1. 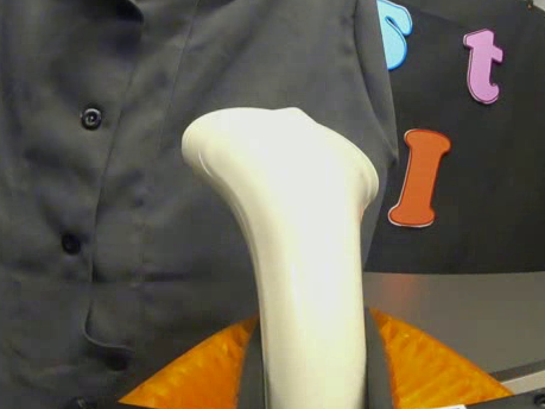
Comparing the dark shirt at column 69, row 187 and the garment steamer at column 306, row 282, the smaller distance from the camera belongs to the garment steamer.
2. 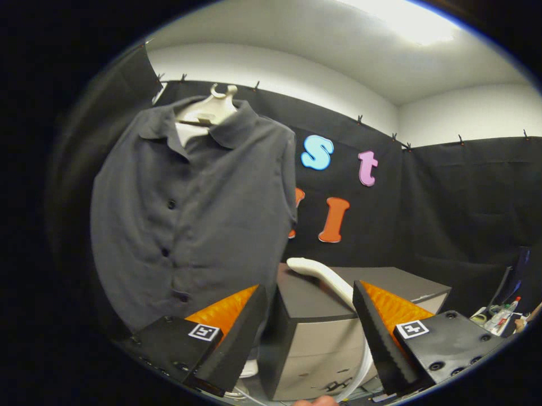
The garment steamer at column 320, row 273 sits 40.9 cm from the camera.
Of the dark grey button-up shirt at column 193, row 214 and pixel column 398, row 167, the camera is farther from pixel column 398, row 167.
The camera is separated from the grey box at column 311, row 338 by 24.7 cm.
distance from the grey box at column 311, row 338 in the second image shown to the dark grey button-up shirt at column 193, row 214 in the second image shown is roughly 33.6 cm
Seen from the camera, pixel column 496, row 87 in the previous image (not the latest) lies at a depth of 103.4 cm.
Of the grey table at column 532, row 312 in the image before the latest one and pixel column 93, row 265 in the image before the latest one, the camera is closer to pixel column 93, row 265 in the image before the latest one.
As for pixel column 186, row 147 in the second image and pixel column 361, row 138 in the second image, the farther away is pixel column 361, row 138 in the second image.
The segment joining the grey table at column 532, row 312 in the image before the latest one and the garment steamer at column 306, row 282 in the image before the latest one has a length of 43.9 cm.
